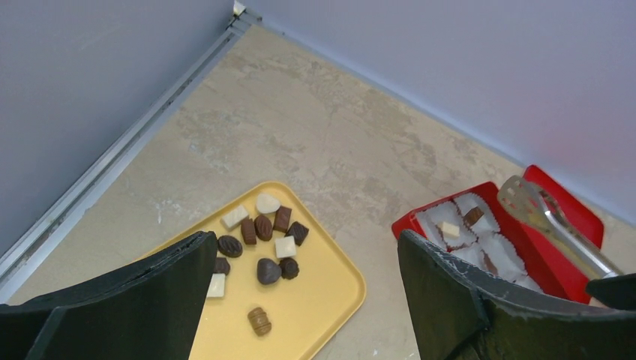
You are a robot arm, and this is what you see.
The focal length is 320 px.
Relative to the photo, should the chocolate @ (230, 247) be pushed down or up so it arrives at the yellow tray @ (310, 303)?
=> down
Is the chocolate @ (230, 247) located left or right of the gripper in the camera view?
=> left
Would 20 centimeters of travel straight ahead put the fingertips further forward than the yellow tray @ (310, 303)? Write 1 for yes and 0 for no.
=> 1
